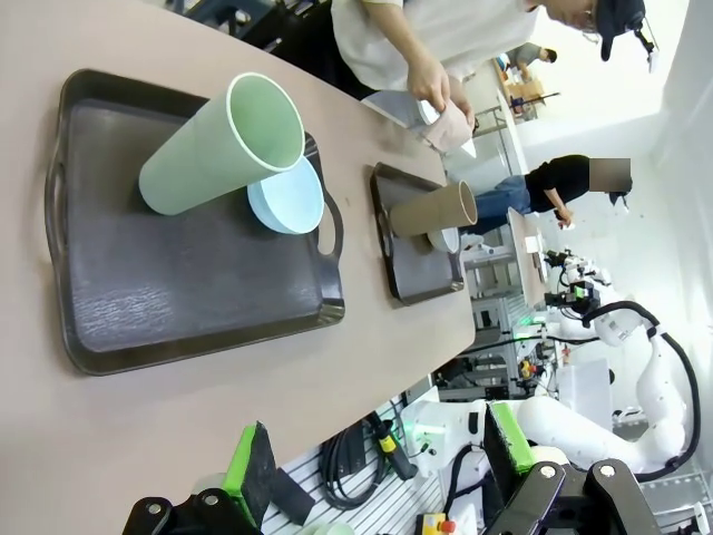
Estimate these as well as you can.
- Looking from the camera, how much further away is the spot at pixel (656, 268) than the spot at pixel (21, 272)? Give it in meters.
- ~3.22 m
- What's the front-to-back distance from the spot at pixel (280, 25) to the spot at pixel (588, 139), relative to the camera? Give it in meters.
- ~1.82 m
- how far away is the spot at pixel (280, 25) from the spot at pixel (588, 139)
Give it in meters.
- ~3.32 m
- In three-dimensional space, how far apart are the spot at pixel (21, 272) and the spot at pixel (284, 221)? Give it in meters.
- ~0.29 m
